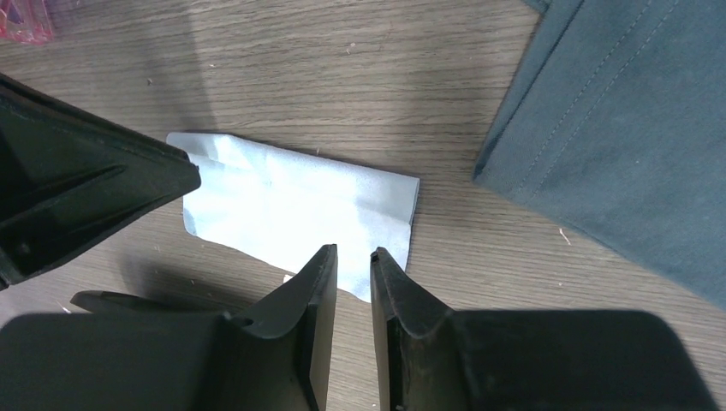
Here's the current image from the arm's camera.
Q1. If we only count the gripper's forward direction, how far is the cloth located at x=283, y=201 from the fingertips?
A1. In the gripper's forward direction, the gap from the tips to the cloth located at x=283, y=201 measures 4.5 cm.

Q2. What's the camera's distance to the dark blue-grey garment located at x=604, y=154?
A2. The depth of the dark blue-grey garment is 12.5 cm.

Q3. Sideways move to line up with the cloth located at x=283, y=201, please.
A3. To line the gripper up with the cloth located at x=283, y=201, it needs to move 3.6 cm to the left.

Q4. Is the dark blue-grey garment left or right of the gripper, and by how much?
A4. The sideways correction needed to align the end effector with the dark blue-grey garment is 8.7 cm to the right.

